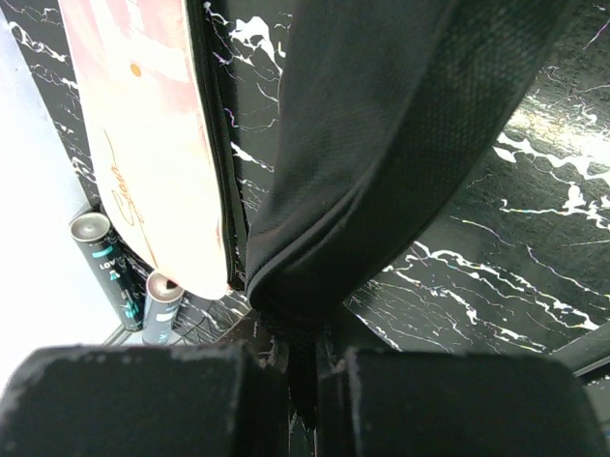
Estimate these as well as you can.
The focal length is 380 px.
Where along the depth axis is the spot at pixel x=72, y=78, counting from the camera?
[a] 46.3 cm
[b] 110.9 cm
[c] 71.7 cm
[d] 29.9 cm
a
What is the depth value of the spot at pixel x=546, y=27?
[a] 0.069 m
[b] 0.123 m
a
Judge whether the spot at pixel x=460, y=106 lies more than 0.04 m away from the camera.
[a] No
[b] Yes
b
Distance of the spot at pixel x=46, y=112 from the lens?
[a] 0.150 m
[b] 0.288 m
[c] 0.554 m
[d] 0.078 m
c
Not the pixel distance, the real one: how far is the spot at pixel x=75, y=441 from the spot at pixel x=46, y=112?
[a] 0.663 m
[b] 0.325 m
a
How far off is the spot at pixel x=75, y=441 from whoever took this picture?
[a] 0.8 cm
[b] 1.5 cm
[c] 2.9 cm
c
